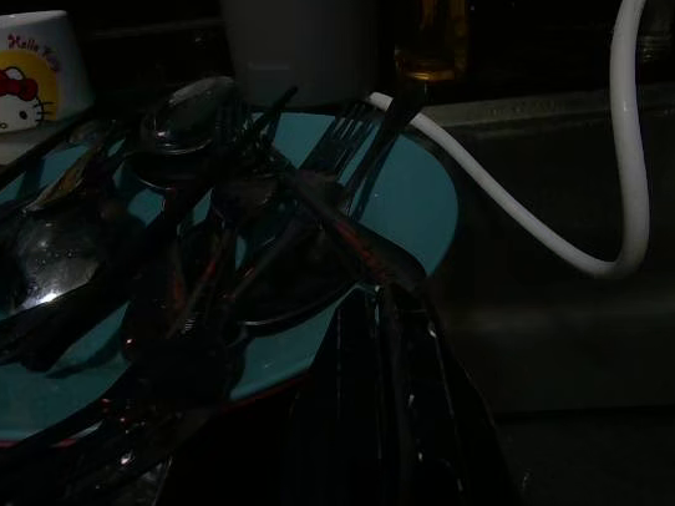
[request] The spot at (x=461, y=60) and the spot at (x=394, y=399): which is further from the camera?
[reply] the spot at (x=461, y=60)
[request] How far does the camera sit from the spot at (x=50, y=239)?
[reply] It's 19.3 centimeters away.
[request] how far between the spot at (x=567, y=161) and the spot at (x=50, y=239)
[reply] Somewhere around 35.8 centimeters.
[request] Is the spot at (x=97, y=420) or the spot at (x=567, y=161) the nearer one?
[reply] The spot at (x=97, y=420), it seems.
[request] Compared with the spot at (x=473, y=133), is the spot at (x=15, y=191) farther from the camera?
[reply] No
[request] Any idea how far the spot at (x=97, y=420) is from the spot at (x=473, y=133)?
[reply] I get 34.4 centimeters.
